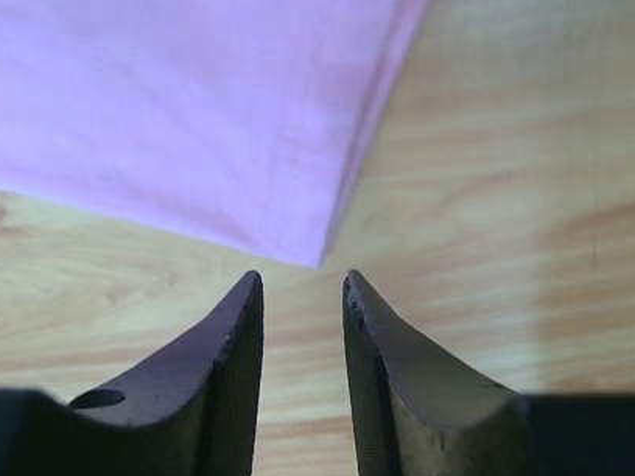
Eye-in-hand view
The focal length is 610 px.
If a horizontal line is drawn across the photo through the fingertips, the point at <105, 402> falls below it.
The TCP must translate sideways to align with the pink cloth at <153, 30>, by 4.4 centimeters to the left.
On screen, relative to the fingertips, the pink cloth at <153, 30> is higher.
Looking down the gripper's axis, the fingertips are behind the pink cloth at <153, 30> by 7.1 centimeters.
